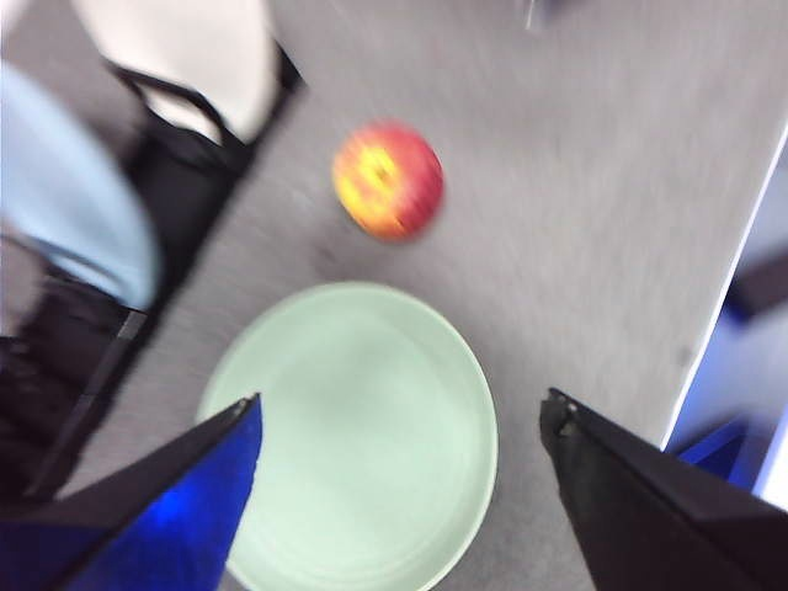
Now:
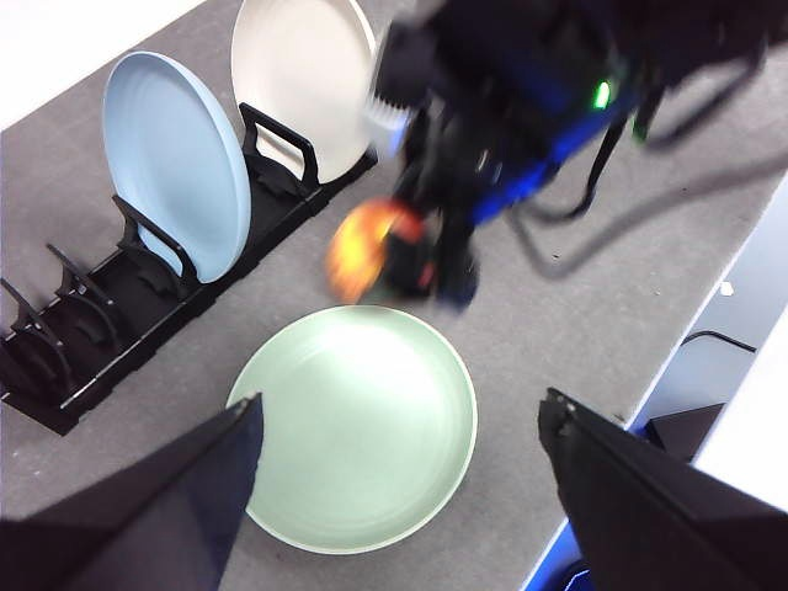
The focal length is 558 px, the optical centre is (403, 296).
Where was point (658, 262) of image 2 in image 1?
[700, 124]
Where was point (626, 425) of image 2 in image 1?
[696, 367]
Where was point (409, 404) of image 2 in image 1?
[410, 402]
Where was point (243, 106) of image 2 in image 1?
[117, 72]
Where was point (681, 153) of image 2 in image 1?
out of view
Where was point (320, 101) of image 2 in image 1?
[207, 34]
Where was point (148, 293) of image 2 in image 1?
[88, 333]
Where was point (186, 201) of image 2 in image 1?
[83, 217]
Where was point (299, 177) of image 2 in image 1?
[218, 142]
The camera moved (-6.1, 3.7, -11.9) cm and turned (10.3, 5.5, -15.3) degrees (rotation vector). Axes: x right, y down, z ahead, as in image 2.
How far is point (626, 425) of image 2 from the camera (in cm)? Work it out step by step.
In image 1: (696, 367)
Lens distortion: small
Without the rotation = (696, 367) rotated by (-10.3, -5.5, 15.3) degrees = (602, 536)
Shift in y = 536 - 425 = 111 px
Pixels from centre = 536 - 296 = 240 px
Depth = (focal length * move down - pixels from centre * move ahead) / shift = (558 * 3.7 - 240 * (-11.9)) / 111 = (2064.6 - (-2856)) / 111 = 4920.6 / 111 = 44.3 cm
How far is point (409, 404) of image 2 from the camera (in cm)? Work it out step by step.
In image 1: (410, 402)
Lens distortion: small
Without the rotation = (410, 402) rotated by (-10.3, -5.5, 15.3) degrees = (312, 501)
Shift in x = 312 - 409 = -97 px
Pixels from centre = 312 - 403 = -91 px
Depth = (focal length * move right - pixels from centre * move ahead) / shift = (558 * (-6.1) - (-91) * (-11.9)) / (-97) = (-3403.8 - 1082.9) / (-97) = -4486.7 / (-97) = 46.3 cm
